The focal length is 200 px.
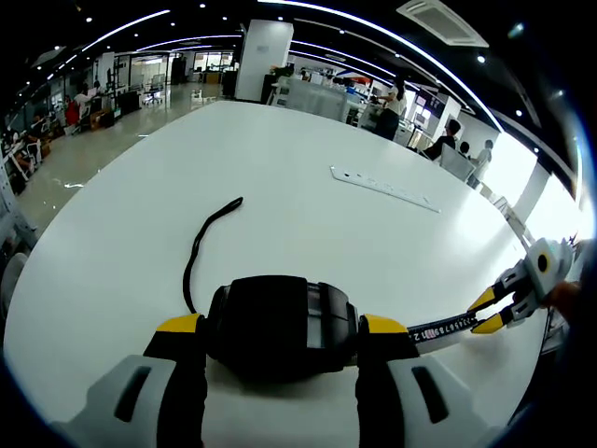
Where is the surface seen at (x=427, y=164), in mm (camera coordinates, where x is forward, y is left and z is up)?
(750, -666, 301)

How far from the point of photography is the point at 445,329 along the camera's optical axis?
151mm

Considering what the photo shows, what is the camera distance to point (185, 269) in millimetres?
162

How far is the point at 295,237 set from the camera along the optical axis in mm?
222

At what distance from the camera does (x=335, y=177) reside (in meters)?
0.352

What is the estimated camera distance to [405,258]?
0.780ft

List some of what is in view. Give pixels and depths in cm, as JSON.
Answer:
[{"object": "white power strip", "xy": [384, 189], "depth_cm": 37.7}, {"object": "black tape measure case", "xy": [280, 322], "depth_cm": 7.5}, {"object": "thin black lanyard", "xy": [196, 245], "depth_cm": 17.7}]

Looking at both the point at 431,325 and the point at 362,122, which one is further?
the point at 362,122

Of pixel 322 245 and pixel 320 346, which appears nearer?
pixel 320 346

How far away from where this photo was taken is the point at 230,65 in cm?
399.7

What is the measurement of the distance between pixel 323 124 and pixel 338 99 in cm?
84.5

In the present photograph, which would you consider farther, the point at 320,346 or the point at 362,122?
the point at 362,122

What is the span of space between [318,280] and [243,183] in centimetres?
17.4

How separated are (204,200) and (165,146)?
0.218 metres

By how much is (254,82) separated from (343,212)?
5.175m

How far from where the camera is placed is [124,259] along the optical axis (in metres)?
0.146

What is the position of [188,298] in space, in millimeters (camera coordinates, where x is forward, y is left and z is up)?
(138, 81, -57)

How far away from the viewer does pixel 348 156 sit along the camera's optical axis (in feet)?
1.517
